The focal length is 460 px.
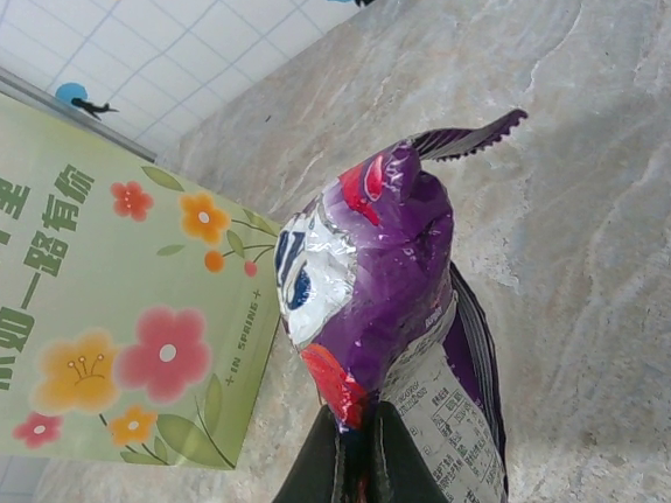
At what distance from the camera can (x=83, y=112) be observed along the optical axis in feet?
2.712

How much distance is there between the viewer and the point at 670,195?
0.724 ft

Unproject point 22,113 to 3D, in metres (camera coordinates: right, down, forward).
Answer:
(-0.187, -0.082, 0.277)

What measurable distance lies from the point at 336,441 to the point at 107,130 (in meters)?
0.920

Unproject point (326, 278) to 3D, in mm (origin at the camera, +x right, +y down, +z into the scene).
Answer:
(-2, 5, 82)

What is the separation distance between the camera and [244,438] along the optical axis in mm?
372

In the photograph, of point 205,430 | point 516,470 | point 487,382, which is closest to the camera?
point 487,382

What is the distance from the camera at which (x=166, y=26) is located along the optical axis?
631mm

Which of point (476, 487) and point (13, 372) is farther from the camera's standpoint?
point (13, 372)

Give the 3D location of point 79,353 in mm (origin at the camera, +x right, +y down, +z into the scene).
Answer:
(-157, 62, 281)

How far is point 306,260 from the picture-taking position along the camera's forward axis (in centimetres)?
8.7

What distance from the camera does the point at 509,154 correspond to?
300 millimetres

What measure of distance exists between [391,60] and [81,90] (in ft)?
1.930

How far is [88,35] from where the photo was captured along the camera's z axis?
2.181ft

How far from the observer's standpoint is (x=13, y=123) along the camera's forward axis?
0.272 m

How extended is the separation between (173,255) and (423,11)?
329 mm

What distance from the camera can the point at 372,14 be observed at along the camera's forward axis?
0.508 meters

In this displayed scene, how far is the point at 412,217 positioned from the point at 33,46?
0.834m

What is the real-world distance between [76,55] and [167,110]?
148mm

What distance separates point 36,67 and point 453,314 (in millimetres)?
866

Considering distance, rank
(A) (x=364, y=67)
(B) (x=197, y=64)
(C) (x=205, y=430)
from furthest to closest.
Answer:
1. (B) (x=197, y=64)
2. (A) (x=364, y=67)
3. (C) (x=205, y=430)

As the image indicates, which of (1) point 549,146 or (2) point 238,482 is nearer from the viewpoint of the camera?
(1) point 549,146

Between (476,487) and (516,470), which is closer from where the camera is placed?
(476,487)
